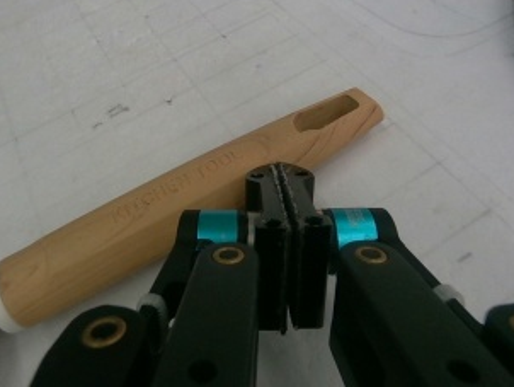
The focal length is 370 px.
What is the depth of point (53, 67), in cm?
16.4
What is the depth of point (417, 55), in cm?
13.9
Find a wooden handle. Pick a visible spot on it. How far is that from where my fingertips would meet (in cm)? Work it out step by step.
Where the fingertips would meet: pixel (267, 203), depth ~ 11.2 cm
Wooden handle: pixel (116, 239), depth ~ 10.1 cm
Ahead = object depth - fingertip depth = 10.1 - 11.2 = -1.1 cm
Right of the fingertips ~ -4.2 cm
Down from the fingertips ~ 0.9 cm
Straight-line distance = sqrt(ahead**2 + right**2 + down**2) = sqrt((-1.1)**2 + (-4.2)**2 + 0.9**2) = 4.4 cm
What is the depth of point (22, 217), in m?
0.12
